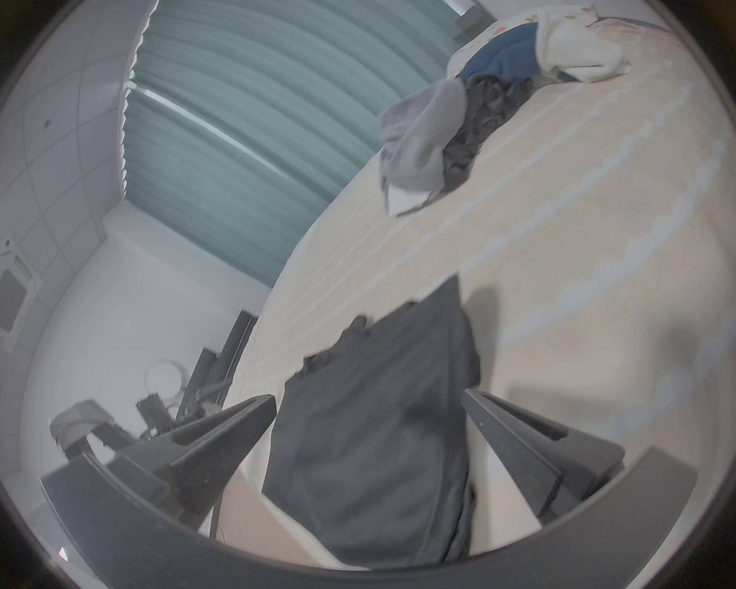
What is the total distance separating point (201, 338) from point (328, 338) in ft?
8.59

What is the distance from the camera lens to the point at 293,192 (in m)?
1.58

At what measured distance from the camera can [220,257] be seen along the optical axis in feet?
7.50

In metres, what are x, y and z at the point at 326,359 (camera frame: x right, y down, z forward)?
(-0.054, 0.086, 0.261)

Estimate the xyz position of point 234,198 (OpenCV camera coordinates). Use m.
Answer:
(-1.275, -0.925, 1.625)

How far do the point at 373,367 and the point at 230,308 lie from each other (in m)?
2.73

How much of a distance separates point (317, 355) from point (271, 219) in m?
1.94

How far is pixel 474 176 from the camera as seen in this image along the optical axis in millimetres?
228

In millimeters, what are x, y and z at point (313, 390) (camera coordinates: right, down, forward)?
(-71, 125, 247)

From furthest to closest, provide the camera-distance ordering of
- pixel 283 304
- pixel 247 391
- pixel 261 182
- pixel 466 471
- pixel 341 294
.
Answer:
pixel 261 182, pixel 283 304, pixel 247 391, pixel 341 294, pixel 466 471

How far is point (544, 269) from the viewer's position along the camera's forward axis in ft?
0.38

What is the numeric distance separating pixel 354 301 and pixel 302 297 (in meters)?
0.31

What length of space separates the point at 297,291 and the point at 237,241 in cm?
196.5

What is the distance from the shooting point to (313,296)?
19.52 inches

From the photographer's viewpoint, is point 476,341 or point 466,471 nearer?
point 466,471

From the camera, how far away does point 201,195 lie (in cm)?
158.5

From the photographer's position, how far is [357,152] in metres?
1.30

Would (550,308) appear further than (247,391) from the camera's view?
No

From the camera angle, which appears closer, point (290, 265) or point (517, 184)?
point (517, 184)

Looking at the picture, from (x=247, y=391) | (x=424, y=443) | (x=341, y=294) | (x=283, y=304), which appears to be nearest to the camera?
(x=424, y=443)

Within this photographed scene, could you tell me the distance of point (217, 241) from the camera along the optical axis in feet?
6.79

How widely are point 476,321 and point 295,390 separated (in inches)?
10.78

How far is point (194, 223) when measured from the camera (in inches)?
73.26
